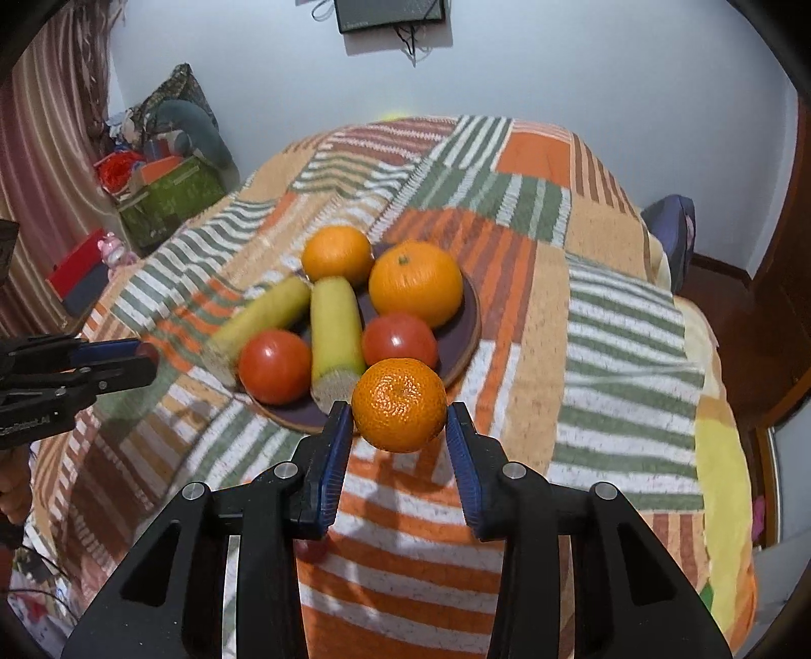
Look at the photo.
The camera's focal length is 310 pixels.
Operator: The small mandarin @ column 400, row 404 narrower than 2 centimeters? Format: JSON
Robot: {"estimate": false}
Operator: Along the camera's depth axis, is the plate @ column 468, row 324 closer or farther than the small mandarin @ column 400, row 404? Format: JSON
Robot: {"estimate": "farther"}
